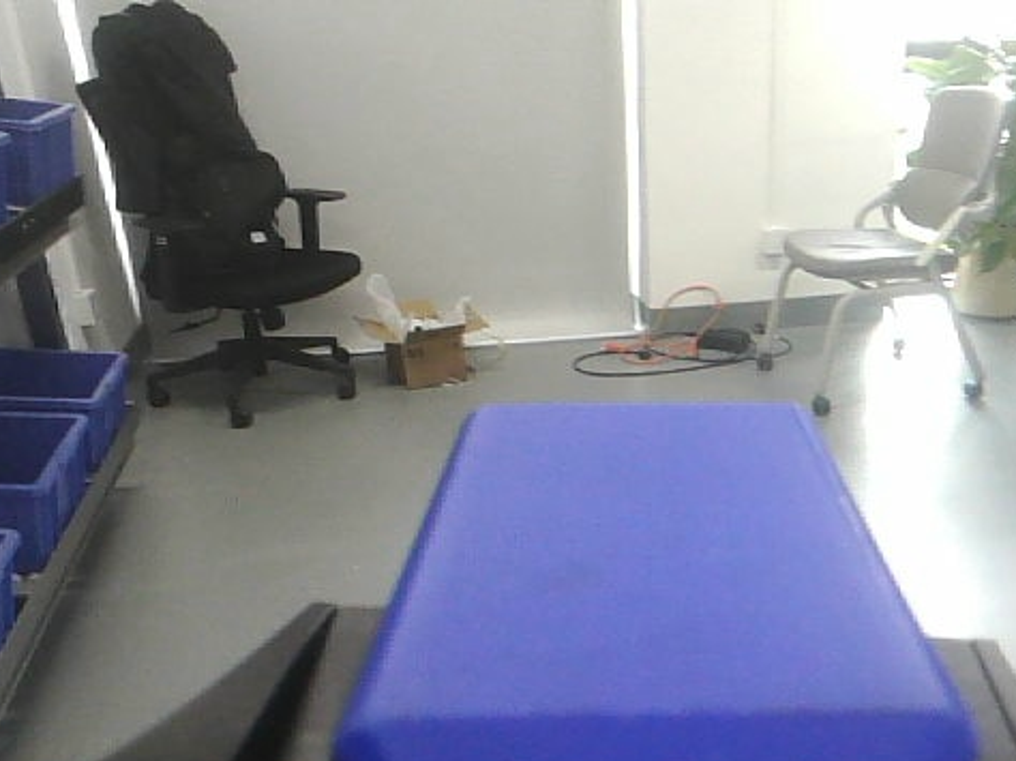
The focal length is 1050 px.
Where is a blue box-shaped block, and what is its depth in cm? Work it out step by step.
Pixel: (650, 646)
Opposite edges: (346, 715), (967, 715)
Size in the image = 967 - 346 = 621 px
Real size ≈ 4.2 cm
Distance = focal length · real size / size in the image = 1050 · 4.2 / 621 = 7.1 cm
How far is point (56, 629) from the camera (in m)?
2.032
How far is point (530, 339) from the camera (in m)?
3.616
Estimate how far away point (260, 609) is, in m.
2.074
